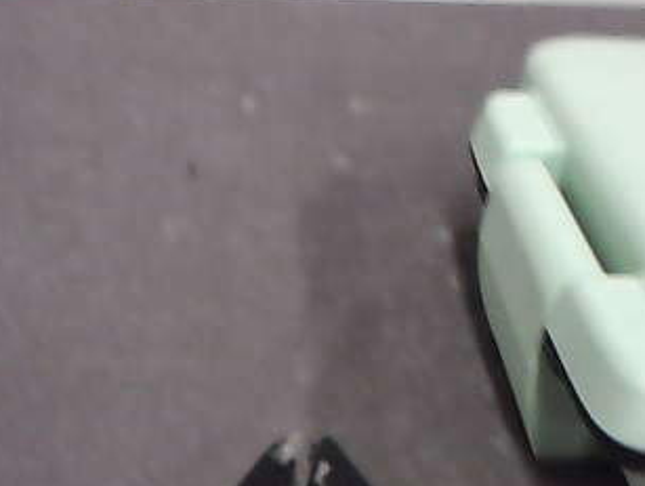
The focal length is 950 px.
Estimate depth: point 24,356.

about 34.6 cm

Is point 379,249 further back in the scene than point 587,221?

yes

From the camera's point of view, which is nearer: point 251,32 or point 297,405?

point 297,405

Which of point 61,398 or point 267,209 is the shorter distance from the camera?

point 61,398

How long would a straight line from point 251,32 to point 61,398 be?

about 36.9 cm

